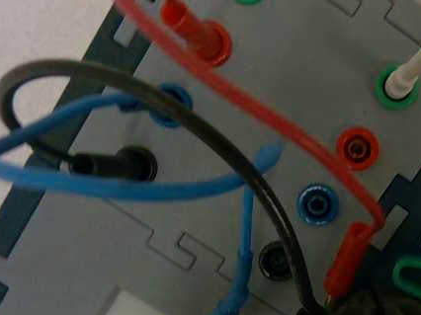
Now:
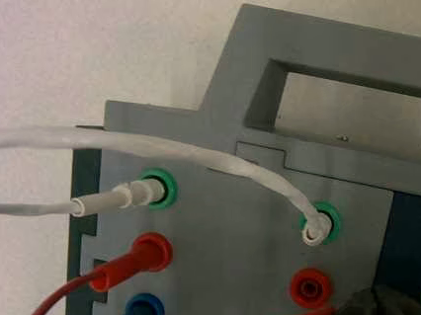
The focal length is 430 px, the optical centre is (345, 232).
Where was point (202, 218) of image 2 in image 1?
[279, 33]
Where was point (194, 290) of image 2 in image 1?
[234, 105]
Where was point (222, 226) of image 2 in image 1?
[297, 50]
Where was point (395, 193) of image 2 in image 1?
out of view
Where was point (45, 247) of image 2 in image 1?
[33, 45]
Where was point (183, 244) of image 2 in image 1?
[246, 51]
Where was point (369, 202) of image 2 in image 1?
out of view
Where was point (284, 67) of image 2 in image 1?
out of view
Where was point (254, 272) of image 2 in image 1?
[307, 111]
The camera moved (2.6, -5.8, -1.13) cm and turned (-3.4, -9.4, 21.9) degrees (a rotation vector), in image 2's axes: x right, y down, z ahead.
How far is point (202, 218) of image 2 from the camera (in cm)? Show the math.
Match in image 1: (279, 33)
Lens distortion: small
With the camera's turn undone = (279, 33) rotated by (3.4, 9.4, -21.9) degrees = (273, 34)
Disparity in y = 34 - 218 = -184 px
Pixels from centre = 34 - 232 = -198 px
Depth = (focal length * move down - pixels from centre * move ahead) / disparity = (430 * (-5.8) - (-198) * (-1.13)) / (-184) = (-2494 - 223.74) / (-184) = -2717.74 / (-184) = 14.8 cm
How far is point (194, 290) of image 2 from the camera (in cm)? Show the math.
Match in image 1: (234, 105)
Lens distortion: small
With the camera's turn undone = (234, 105) rotated by (3.4, 9.4, -21.9) degrees = (261, 119)
Disparity in y = 119 - 290 = -171 px
Pixels from centre = 119 - 232 = -113 px
Depth = (focal length * move down - pixels from centre * move ahead) / disparity = (430 * (-5.8) - (-113) * (-1.13)) / (-171) = (-2494 - 127.69) / (-171) = -2621.69 / (-171) = 15.3 cm
